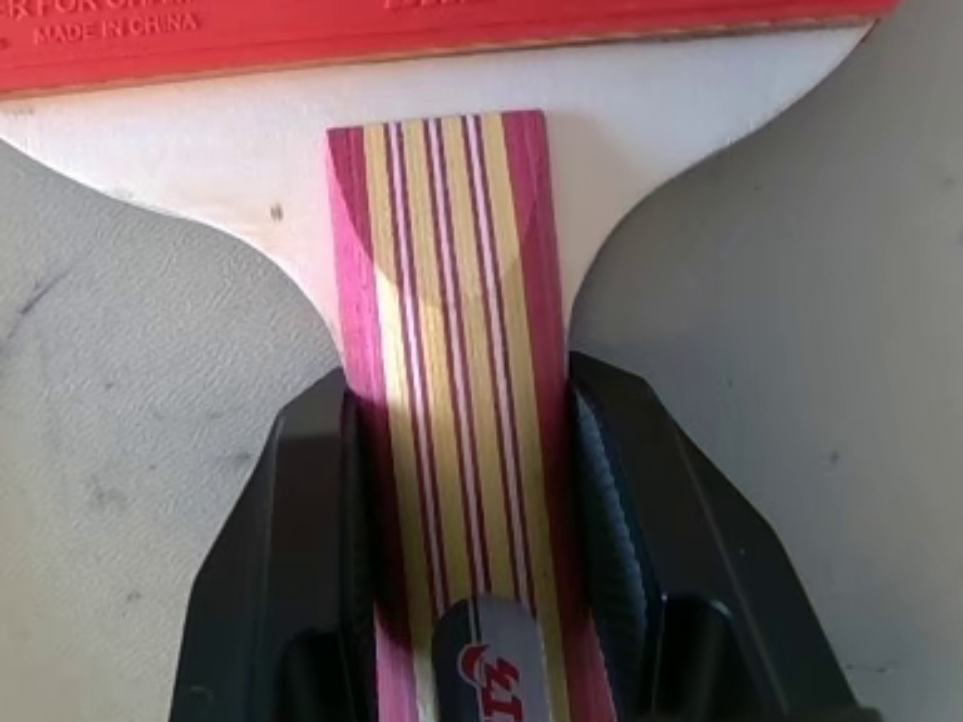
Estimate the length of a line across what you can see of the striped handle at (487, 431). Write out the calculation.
Real size ≈ 2.3 cm
Edges: (369, 442), (566, 424)
Size in pixels = √((566 − 369)² + (442 − 424)²) = 198 px
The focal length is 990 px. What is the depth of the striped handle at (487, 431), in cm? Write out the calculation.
Distance from the camera = focal length × real size ÷ size in pixels = 990 × 2.3 ÷ 198 = 11.5 cm
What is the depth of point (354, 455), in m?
0.109
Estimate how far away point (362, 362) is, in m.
0.117
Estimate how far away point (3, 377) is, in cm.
13.7
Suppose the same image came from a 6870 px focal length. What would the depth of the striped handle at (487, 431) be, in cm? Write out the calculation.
Distance from the camera = focal length × real size ÷ size in pixels = 6870 × 2.3 ÷ 198 = 79.8 cm
